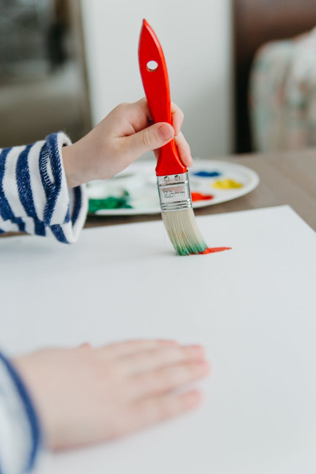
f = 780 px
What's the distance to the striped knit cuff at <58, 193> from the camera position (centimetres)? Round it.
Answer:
Depth: 66 centimetres.
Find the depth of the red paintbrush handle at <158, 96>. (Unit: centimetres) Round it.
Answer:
Looks like 60 centimetres.
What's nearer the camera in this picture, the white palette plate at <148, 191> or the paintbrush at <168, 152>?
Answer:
The paintbrush, it seems.
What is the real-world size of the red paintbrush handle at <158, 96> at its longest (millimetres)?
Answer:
About 118 millimetres, I think.
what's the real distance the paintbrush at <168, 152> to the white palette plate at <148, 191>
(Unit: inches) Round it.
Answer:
About 8 inches.
